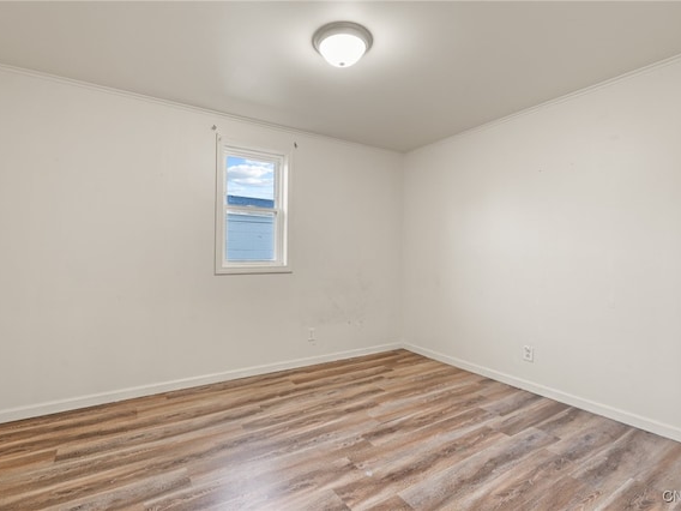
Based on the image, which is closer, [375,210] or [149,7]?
[149,7]

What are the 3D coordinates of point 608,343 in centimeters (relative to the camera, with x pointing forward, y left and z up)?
(273, -203, -67)

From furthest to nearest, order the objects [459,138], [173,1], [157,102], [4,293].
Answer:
[459,138], [157,102], [4,293], [173,1]

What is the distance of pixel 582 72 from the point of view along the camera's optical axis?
2589 mm

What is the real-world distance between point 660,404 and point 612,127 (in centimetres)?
201

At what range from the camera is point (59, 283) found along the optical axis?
260 centimetres

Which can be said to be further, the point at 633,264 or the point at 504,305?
the point at 504,305

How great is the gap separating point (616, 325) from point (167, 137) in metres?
3.93

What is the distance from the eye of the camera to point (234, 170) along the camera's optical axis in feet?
11.3

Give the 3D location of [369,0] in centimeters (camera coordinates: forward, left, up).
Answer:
(185, -15, 135)

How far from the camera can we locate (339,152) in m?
4.04

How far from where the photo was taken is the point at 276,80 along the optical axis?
2691 mm

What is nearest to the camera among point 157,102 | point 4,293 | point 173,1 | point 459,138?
point 173,1

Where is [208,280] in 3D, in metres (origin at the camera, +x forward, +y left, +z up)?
(3.21, 1.25, -0.23)

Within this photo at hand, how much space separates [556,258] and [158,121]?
3.63 metres

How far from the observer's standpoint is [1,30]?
202 centimetres

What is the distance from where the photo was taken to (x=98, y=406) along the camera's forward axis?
8.85 ft

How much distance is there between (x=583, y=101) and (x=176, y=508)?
152 inches

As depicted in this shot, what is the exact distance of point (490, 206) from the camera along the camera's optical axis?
3591mm

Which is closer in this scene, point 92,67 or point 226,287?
point 92,67

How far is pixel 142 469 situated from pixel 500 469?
80.0 inches

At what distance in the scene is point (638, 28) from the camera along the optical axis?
82.8 inches

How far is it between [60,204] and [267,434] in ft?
7.64
